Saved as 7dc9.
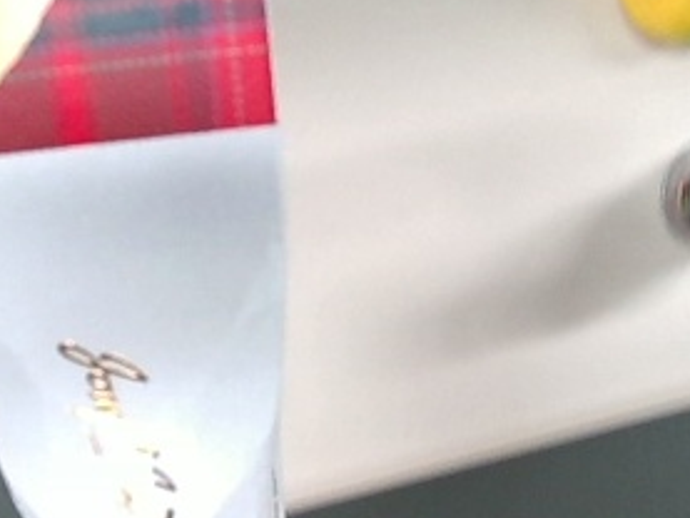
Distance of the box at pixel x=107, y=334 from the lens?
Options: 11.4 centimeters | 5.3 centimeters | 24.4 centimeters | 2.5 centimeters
11.4 centimeters
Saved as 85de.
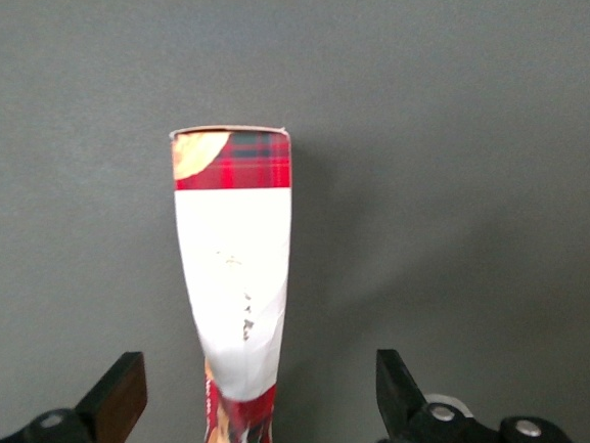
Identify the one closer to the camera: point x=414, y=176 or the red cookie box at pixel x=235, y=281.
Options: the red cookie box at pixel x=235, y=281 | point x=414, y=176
the red cookie box at pixel x=235, y=281
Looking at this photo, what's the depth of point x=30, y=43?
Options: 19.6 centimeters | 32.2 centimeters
19.6 centimeters
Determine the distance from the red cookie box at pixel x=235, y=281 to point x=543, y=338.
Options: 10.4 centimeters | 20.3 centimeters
20.3 centimeters
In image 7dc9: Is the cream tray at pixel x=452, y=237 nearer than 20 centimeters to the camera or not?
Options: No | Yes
No
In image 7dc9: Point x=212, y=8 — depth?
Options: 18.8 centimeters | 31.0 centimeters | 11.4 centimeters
11.4 centimeters
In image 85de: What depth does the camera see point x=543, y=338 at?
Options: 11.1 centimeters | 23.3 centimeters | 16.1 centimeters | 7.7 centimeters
23.3 centimeters
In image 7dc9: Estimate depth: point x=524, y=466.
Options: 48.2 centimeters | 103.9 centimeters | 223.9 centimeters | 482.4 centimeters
48.2 centimeters
